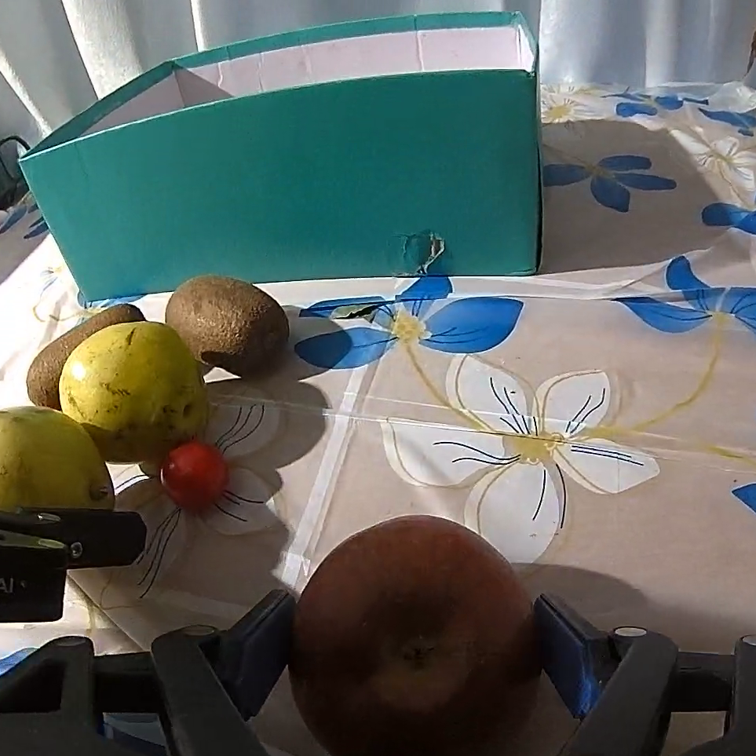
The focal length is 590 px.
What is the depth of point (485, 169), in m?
0.24
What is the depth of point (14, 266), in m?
0.40
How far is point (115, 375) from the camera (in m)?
0.19
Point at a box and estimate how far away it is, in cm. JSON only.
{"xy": [363, 146], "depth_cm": 23.7}
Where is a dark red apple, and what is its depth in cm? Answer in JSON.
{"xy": [414, 649], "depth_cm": 10.9}
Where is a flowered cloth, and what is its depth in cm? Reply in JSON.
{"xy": [750, 405], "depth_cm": 21.6}
